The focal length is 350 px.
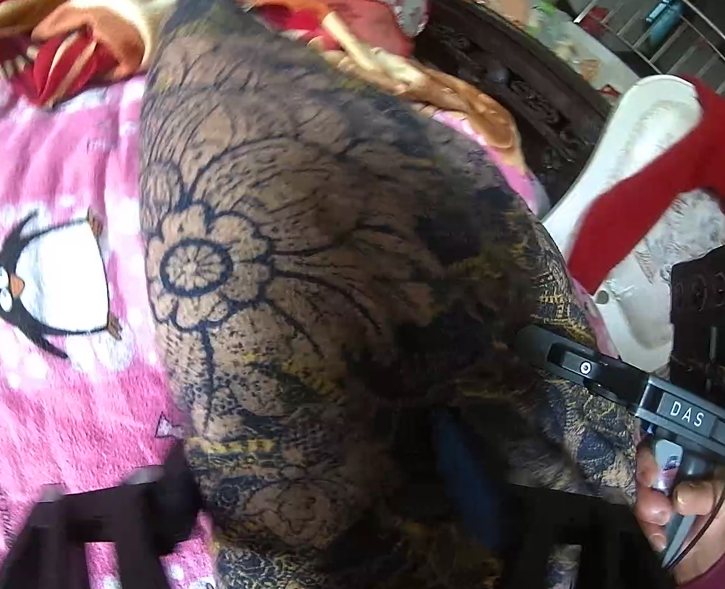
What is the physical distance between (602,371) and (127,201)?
8.52 inches

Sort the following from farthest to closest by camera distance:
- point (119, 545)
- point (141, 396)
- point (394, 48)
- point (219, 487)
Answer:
point (394, 48)
point (141, 396)
point (219, 487)
point (119, 545)

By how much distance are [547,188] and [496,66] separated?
16.48 inches

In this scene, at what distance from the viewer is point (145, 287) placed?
0.110m

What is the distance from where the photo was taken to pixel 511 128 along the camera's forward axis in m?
0.445

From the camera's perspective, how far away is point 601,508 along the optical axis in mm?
55

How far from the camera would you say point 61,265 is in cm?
9.1

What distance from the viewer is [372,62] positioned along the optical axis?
272mm

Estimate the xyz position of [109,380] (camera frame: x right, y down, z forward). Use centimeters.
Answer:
(-8.6, 2.8, 9.3)

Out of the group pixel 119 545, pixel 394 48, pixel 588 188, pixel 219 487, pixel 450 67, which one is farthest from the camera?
pixel 450 67

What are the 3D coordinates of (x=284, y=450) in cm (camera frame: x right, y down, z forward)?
(-1.8, 3.6, 7.3)

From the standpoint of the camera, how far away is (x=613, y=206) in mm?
460

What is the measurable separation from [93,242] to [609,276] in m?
0.695

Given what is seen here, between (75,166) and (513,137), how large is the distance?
522mm

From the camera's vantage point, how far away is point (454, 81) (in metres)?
0.423

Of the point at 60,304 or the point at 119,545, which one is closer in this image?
the point at 119,545

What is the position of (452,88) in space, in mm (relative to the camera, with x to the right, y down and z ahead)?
(129, -288, 413)

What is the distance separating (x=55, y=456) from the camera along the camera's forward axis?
0.240 ft

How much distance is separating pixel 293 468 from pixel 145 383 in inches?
2.59

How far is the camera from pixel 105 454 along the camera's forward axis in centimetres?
8.4

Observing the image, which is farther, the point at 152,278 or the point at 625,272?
the point at 625,272

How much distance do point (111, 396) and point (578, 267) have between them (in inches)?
25.58

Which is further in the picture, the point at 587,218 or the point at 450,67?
the point at 450,67
